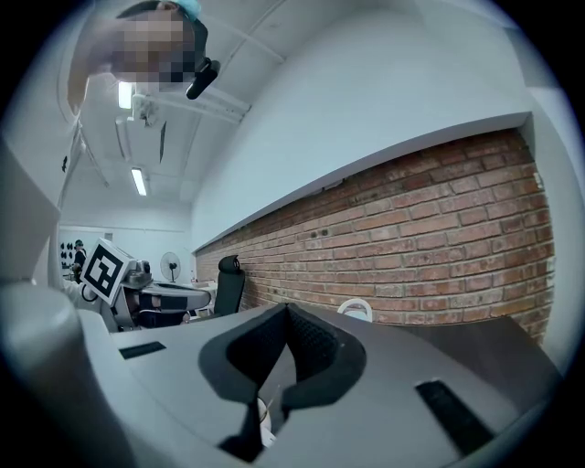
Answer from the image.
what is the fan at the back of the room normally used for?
moving air to cool people down

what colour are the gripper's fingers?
the gripper's fingers are black.

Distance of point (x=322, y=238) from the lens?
approximately 72 cm

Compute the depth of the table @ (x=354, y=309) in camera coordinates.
approximately 30 cm

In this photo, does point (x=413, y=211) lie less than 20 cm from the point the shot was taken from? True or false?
false

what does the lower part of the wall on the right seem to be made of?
it seems to be made of bricks.

